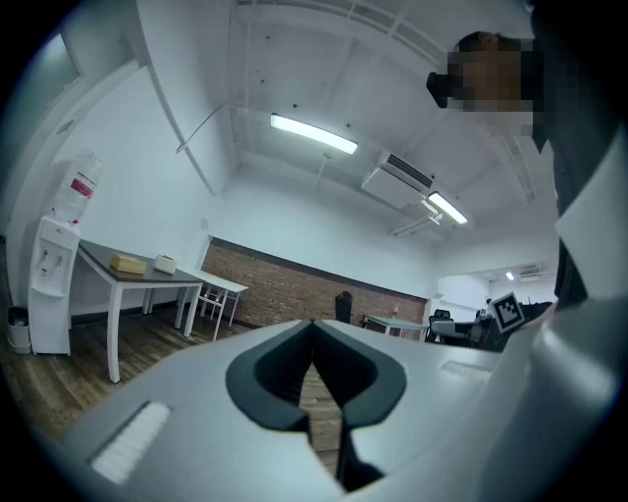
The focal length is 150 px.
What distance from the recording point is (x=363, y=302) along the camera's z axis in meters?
2.773

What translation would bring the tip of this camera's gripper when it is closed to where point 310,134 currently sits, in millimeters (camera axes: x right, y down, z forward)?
(-5, -1464, 1429)

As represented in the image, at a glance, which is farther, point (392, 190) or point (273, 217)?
point (273, 217)

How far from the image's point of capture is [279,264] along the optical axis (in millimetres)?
2544

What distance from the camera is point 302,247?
257.4cm

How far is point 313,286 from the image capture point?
261.4cm

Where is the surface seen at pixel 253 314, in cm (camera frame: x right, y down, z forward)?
(-95.0, 107.1, 229.8)

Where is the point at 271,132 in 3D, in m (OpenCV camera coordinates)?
(-0.630, -1.910, 1.995)

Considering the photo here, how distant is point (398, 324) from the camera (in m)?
2.145

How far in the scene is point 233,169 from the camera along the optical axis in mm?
2404

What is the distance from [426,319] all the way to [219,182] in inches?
210.42

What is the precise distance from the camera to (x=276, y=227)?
2.523 m

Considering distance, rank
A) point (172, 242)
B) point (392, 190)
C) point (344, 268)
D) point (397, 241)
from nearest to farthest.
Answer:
point (172, 242), point (392, 190), point (344, 268), point (397, 241)

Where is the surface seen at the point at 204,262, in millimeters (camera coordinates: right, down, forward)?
(-1815, 201, 2241)

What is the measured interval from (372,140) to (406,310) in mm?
3514

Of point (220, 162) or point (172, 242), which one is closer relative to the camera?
point (172, 242)

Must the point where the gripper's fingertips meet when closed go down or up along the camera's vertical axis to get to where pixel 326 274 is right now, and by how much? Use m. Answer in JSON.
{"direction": "down", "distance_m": 0.380}

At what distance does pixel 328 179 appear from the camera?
2536 mm

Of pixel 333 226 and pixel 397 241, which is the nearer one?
pixel 333 226

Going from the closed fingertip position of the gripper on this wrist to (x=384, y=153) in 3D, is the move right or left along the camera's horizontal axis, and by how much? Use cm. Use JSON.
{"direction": "right", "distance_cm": 95.9}

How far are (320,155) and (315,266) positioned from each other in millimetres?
1906

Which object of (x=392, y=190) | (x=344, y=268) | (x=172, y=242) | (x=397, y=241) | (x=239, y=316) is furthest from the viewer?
(x=397, y=241)

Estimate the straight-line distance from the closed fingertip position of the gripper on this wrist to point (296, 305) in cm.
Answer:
255.6

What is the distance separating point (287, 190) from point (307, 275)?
64.17 inches

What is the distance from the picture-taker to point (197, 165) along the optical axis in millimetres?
1493

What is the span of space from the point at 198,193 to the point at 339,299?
2635 millimetres

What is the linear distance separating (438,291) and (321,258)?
332.7 cm
